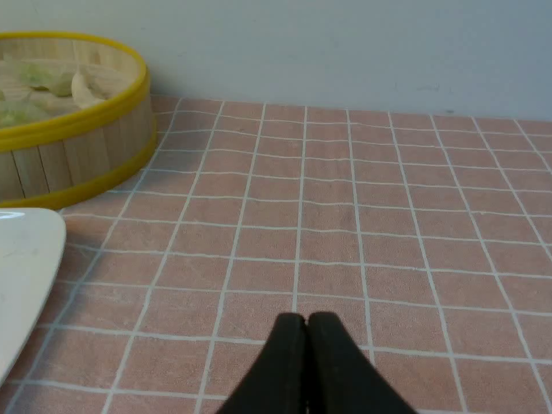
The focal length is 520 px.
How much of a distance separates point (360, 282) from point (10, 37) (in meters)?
0.461

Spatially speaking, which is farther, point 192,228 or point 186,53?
point 186,53

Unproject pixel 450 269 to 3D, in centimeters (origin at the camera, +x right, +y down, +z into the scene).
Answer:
(12.5, 4.5, 37.0)

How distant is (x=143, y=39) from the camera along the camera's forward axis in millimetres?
591

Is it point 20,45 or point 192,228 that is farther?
point 20,45

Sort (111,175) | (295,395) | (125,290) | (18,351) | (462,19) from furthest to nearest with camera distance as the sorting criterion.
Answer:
(462,19), (111,175), (125,290), (18,351), (295,395)

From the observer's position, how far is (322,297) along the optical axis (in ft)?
1.126

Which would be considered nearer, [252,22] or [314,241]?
[314,241]

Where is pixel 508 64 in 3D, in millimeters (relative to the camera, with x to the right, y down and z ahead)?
(252, -156, 567)

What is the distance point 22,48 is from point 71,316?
37.5 cm

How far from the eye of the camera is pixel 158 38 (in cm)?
58.8

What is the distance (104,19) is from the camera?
22.91 inches

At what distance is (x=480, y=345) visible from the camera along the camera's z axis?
312 mm

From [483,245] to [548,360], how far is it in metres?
0.111

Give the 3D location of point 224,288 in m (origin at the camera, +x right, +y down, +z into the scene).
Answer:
(-0.034, 0.055, 0.350)

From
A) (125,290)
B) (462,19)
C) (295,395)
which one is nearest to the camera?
(295,395)

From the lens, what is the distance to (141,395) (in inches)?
11.05

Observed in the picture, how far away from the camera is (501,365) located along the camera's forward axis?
0.978 ft

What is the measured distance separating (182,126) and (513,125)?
1.208ft

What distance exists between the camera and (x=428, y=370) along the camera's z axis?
29.5 centimetres

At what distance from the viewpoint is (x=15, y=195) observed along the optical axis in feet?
1.334

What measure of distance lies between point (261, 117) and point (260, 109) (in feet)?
0.075

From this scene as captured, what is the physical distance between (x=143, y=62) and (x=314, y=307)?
29.7 centimetres
